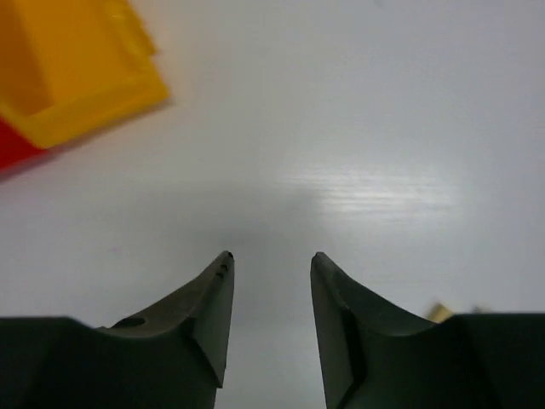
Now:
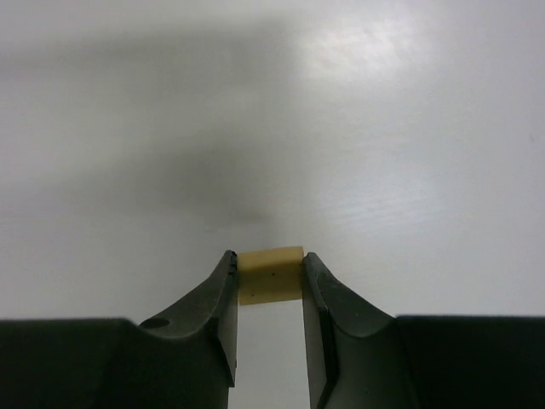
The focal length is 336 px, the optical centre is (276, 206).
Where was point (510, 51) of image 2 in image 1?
[521, 202]
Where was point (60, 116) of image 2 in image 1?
[266, 199]
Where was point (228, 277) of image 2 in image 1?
on the gripper
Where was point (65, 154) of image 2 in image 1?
[261, 220]
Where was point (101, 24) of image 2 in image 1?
[304, 159]
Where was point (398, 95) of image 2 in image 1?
[457, 217]
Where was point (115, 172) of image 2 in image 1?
[285, 234]
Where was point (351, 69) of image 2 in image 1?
[430, 199]
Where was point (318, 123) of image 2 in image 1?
[409, 225]
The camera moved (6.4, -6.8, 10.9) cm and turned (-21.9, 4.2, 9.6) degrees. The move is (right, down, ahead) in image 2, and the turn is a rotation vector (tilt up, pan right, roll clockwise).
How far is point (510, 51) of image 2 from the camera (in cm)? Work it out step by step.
In image 1: (521, 202)
Lens distortion: small
Corrected for the turn = (521, 202) rotated by (21.9, -4.2, -9.6) degrees = (493, 28)
Disparity in y = 28 - 51 = -23 px
Pixels from centre = 28 - 206 = -178 px
Depth = (focal length * move down - pixels from centre * move ahead) / disparity = (336 * (-6.8) - (-178) * 10.9) / (-23) = (-2284.8 - (-1940.2)) / (-23) = -344.6 / (-23) = 15.0 cm
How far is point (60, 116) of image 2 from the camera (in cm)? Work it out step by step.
In image 1: (266, 199)
Lens distortion: small
Corrected for the turn = (266, 199) rotated by (21.9, -4.2, -9.6) degrees = (226, 67)
Disparity in x = 226 - 60 = 166 px
Pixels from centre = 226 - 276 = -50 px
Depth = (focal length * move right - pixels from centre * move ahead) / disparity = (336 * 6.4 - (-50) * 10.9) / 166 = (2150.4 - (-545)) / 166 = 2695.4 / 166 = 16.2 cm
